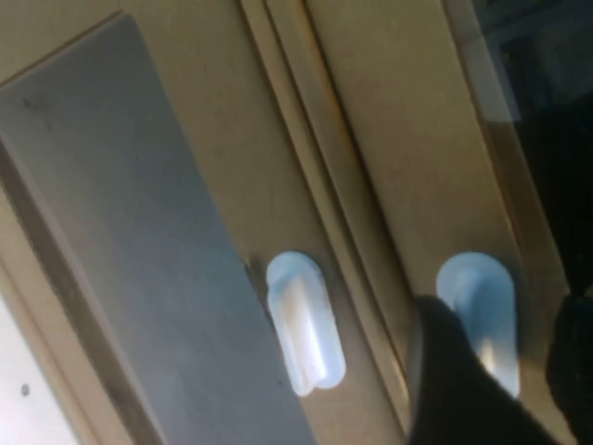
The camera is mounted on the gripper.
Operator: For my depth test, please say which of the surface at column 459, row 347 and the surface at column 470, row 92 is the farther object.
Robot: The surface at column 470, row 92
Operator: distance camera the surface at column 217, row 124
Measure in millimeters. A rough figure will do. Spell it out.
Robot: One hundred thirty-four millimetres
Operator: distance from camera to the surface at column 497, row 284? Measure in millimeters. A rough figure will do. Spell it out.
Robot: One hundred sixteen millimetres
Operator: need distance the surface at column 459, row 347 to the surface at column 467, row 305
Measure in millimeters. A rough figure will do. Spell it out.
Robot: Twenty-eight millimetres
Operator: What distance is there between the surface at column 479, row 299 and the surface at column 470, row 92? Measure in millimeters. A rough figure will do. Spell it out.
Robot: Forty-two millimetres
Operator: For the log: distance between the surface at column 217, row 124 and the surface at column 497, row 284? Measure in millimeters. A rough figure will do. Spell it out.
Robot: Seventy-three millimetres
